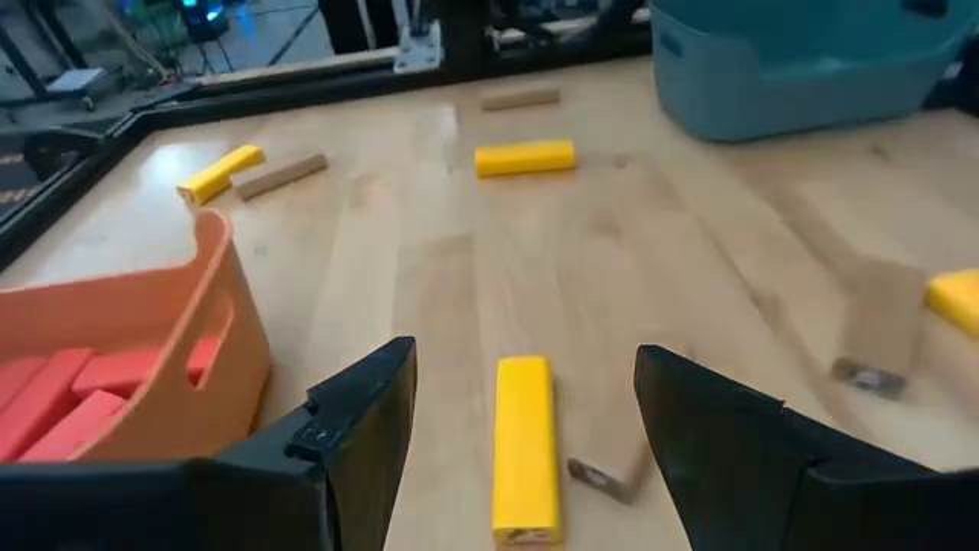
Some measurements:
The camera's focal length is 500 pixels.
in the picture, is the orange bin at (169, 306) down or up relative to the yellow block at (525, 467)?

up

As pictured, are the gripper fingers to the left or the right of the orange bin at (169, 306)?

right

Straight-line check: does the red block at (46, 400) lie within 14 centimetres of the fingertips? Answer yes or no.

No

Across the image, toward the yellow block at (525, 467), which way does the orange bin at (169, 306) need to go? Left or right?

right

